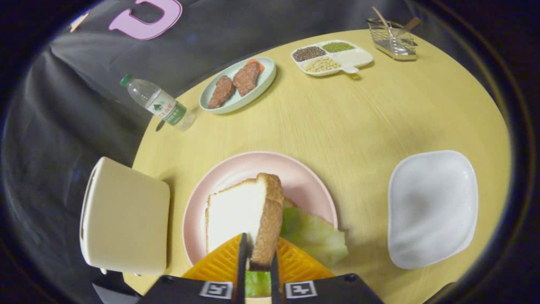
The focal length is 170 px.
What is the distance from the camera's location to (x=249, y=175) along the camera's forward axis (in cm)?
23.6

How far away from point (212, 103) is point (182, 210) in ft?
0.915

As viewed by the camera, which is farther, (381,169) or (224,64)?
(224,64)

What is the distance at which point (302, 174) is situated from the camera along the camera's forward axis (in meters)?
0.193

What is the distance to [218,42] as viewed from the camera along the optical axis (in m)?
0.523

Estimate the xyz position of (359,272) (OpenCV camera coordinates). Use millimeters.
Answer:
(98, 140, 120)

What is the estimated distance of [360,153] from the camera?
0.198m

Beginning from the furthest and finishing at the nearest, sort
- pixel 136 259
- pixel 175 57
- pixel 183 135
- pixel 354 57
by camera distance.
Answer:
pixel 175 57, pixel 183 135, pixel 354 57, pixel 136 259

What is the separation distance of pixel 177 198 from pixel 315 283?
31.5cm

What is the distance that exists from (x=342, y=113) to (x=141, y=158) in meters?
0.608

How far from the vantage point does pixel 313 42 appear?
0.421m

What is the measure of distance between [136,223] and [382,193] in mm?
353

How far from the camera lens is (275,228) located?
109 mm

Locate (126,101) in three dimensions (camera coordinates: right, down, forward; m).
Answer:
(-0.700, -0.315, 0.613)

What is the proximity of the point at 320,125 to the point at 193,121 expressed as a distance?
0.324 m

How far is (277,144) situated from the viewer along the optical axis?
26.3 centimetres

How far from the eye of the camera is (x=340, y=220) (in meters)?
0.166

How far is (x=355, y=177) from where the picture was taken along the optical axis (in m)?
0.186

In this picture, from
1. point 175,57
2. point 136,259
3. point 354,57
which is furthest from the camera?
point 175,57

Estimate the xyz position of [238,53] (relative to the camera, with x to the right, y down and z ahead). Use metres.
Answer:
(-0.117, -0.454, 0.583)

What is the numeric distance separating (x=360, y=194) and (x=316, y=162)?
0.240 ft

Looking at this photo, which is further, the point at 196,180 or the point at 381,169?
the point at 196,180

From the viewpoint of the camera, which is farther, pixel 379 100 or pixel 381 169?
pixel 379 100
